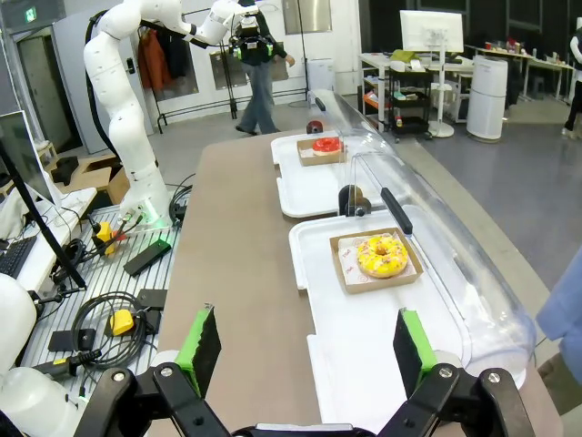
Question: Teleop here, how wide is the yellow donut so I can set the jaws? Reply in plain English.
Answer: My estimate is 91 millimeters.

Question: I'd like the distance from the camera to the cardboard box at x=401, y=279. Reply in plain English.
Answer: I'd say 547 millimeters.

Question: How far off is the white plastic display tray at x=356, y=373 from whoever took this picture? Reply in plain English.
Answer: I'd estimate 436 millimeters.

